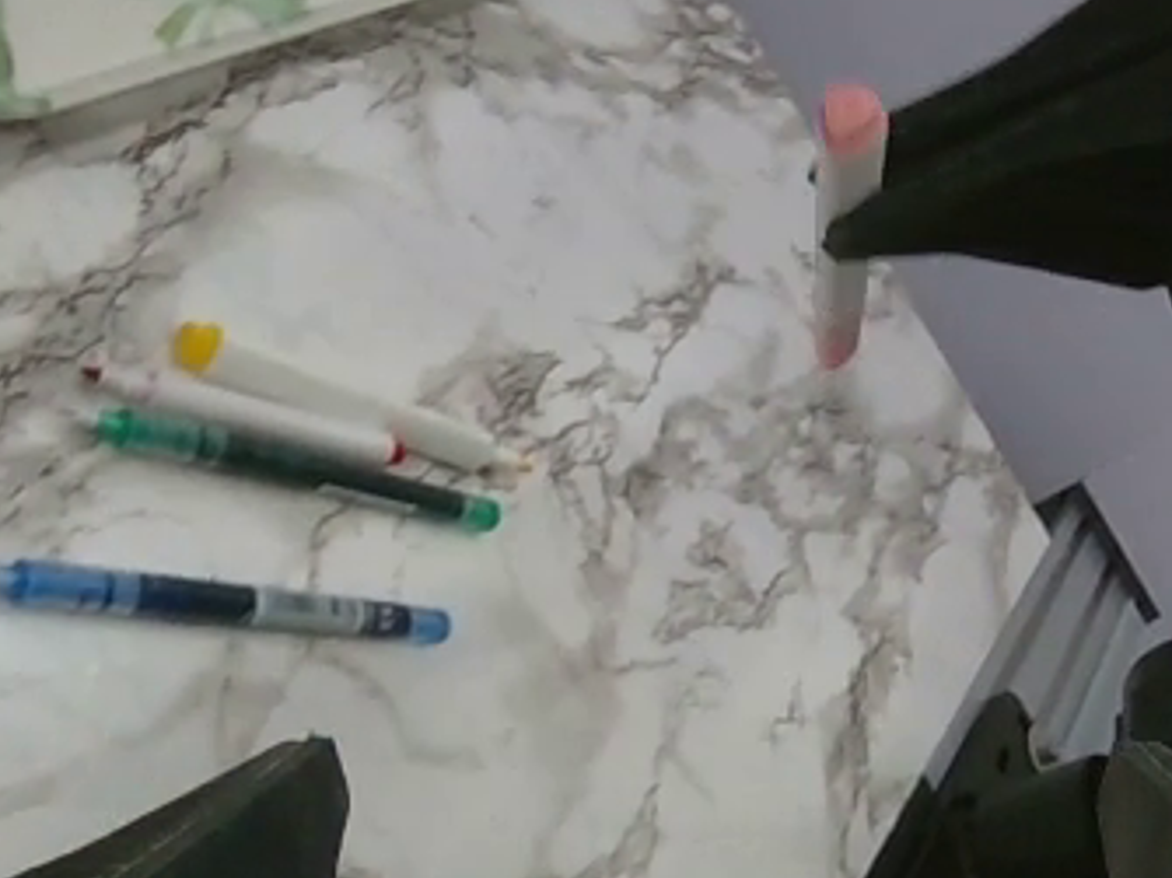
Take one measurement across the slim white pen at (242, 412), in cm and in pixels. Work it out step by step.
Actual size ~ 8.2 cm
Edges: (81, 371), (403, 454)
Apparent size = sqrt((403 - 81)**2 + (454 - 371)**2) = 333 px
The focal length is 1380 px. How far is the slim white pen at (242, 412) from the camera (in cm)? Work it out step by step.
Depth = focal length * actual size / apparent size = 1380 * 8.2 / 333 = 34.0 cm
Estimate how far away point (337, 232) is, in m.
0.396
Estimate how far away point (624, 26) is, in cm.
57.9
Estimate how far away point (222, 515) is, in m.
0.327
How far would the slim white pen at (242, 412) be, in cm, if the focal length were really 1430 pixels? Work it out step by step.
Depth = focal length * actual size / apparent size = 1430 * 8.2 / 333 = 35.2 cm
